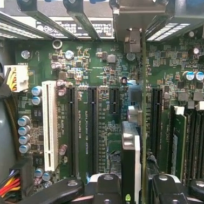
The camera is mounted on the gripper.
The surface at <58, 121> vs the surface at <197, 30>: how much deeper into the scene is the first? No need to be exact.
Answer: 0.03 metres
Which is farther away in this picture, the surface at <174, 170> or the gpu at <130, 147>?
Answer: the surface at <174, 170>
Estimate the camera's range to the surface at <201, 169>. No need to be exact.
Answer: 0.21 metres
Checking: how far is the surface at <172, 76> from my camera right now? No need to be exact.
Answer: 0.20 metres
So how far is the gpu at <130, 147> from the surface at <160, 63>? No need to be exact.
Answer: 0.10 metres
Could you estimate how far the surface at <175, 77> is from the camera? No need to be exact.
Answer: 0.20 metres
From this vantage point, how far off is the surface at <160, 63>? No need to be exact.
Answer: 0.20 metres
how far is it the surface at <172, 76> to the surface at <201, 169>
No need to be exact.
Answer: 0.10 metres
